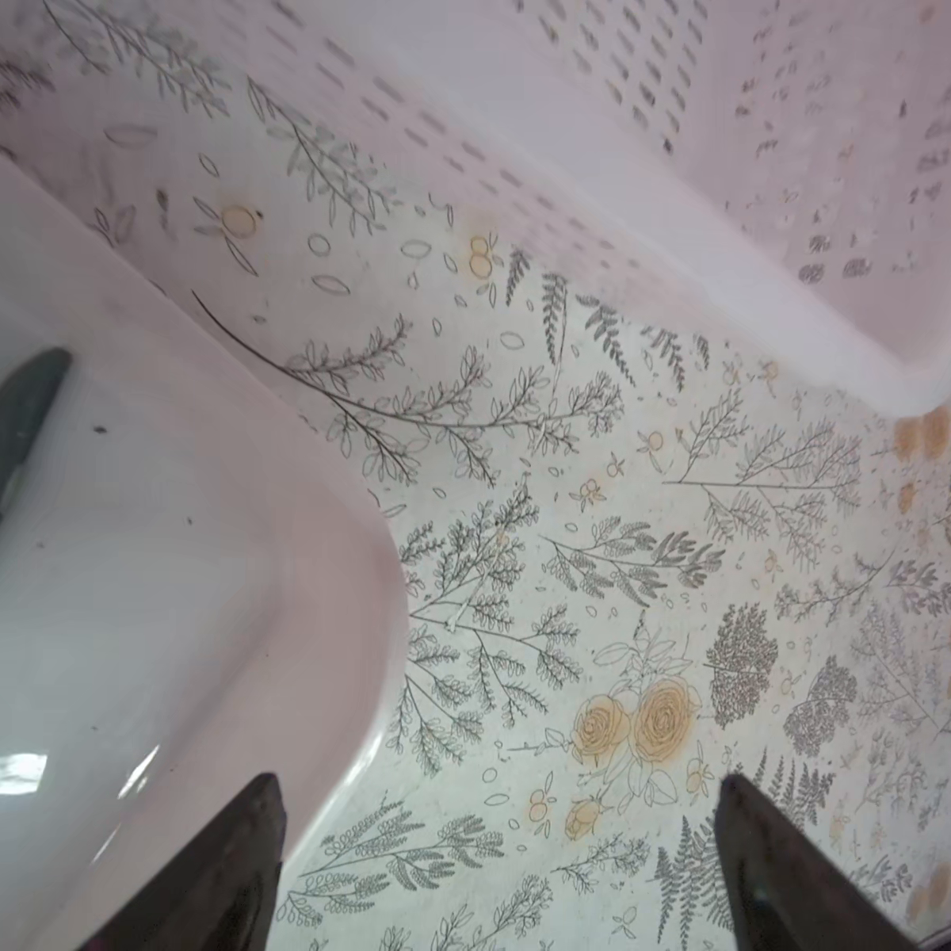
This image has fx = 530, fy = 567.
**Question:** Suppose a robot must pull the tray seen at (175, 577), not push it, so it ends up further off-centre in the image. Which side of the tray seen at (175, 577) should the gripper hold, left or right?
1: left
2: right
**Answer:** 1

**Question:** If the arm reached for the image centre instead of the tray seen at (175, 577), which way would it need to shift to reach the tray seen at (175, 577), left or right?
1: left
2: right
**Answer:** 1

